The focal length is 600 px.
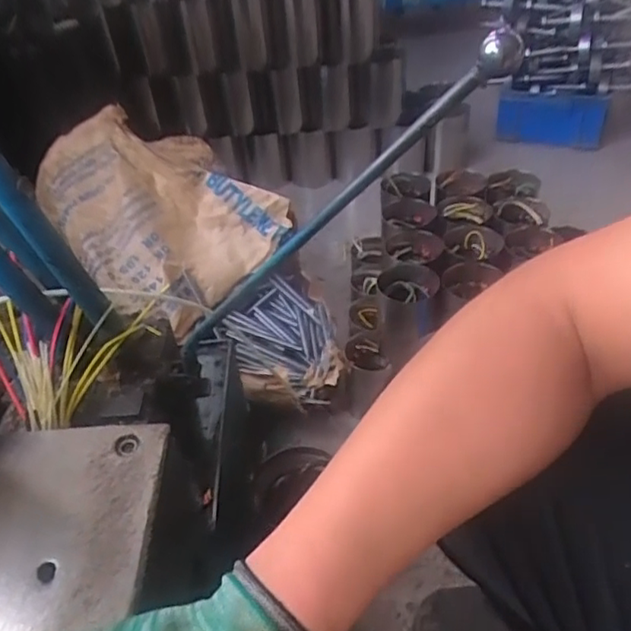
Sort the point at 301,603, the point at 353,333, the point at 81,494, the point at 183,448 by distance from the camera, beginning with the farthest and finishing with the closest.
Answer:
1. the point at 353,333
2. the point at 183,448
3. the point at 81,494
4. the point at 301,603

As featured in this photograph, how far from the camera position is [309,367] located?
103.5 cm

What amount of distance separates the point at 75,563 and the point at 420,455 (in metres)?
0.245

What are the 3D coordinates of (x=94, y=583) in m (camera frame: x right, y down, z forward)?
(-0.142, 0.172, 0.388)

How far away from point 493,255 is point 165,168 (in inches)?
22.86

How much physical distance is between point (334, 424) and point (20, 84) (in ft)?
3.165

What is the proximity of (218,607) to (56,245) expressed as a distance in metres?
0.357

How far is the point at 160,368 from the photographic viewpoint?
65.8 cm

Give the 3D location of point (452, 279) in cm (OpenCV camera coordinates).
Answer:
(20.6, -5.4, 90.6)

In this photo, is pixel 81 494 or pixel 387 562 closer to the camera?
pixel 387 562

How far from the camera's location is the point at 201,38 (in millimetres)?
1554

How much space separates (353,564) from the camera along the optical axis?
315mm

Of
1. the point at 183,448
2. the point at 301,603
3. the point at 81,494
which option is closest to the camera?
the point at 301,603

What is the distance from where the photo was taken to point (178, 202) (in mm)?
1078

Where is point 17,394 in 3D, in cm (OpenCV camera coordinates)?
(-28.9, 7.6, 58.6)

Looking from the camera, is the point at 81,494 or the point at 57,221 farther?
the point at 57,221

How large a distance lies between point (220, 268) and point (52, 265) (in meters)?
0.504

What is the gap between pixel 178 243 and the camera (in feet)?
3.399

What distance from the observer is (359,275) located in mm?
1143

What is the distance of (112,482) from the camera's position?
442mm

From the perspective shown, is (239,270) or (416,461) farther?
(239,270)

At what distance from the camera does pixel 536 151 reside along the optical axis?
5.374 ft
